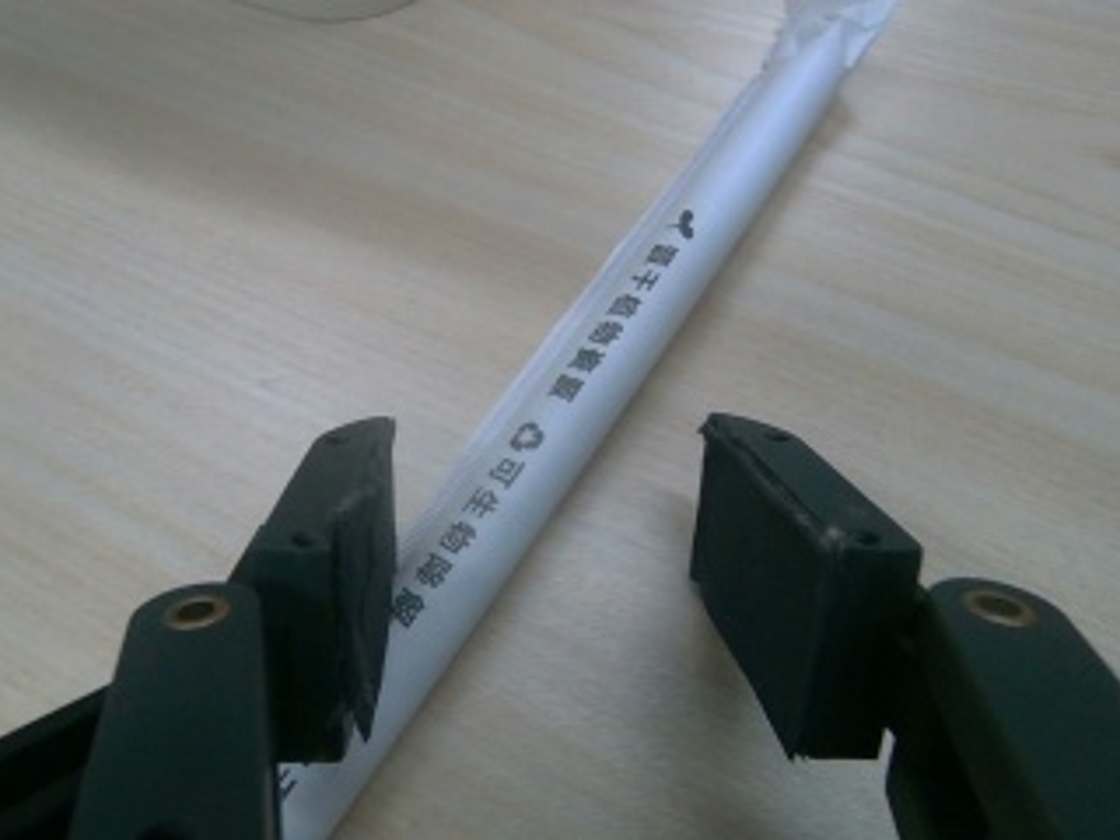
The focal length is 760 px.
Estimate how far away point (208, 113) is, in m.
0.16
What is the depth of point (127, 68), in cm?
17.1
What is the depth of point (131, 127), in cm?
16.2
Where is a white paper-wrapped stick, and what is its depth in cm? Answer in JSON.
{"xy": [554, 414], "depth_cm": 11.4}
